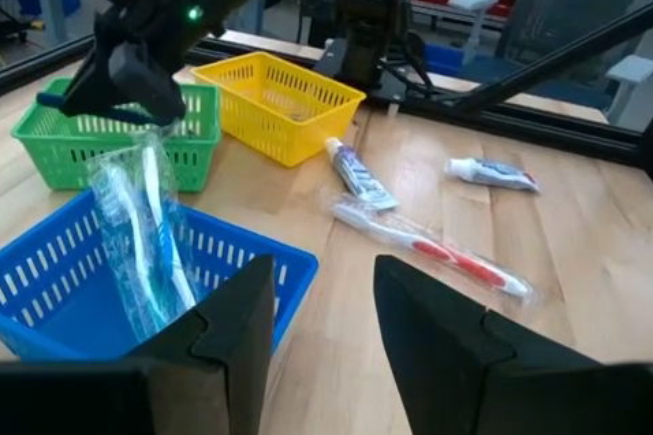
Q: Which side of the photo is the toothbrush near (484, 271) not on, left or right?
A: left
Q: If this photo were flipped left to right, would the small tube near (359, 181) appear to the left or right of the toothbrush near (484, 271)?
A: right
Q: If the gripper moved a little to the left in this view, would it get closer to the small tube near (359, 181)?
A: no
